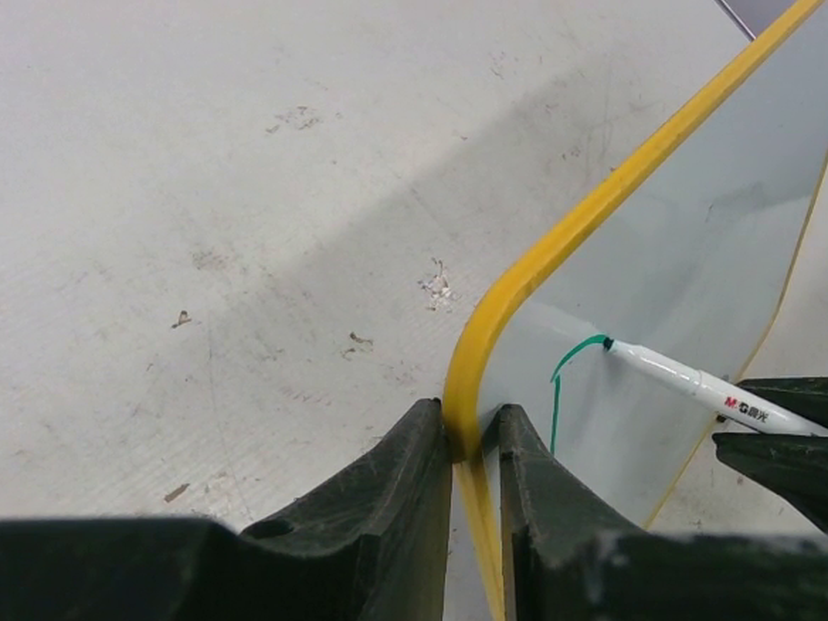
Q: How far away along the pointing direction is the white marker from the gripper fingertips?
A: 2.6 centimetres from the fingertips.
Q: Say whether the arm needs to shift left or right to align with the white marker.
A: right
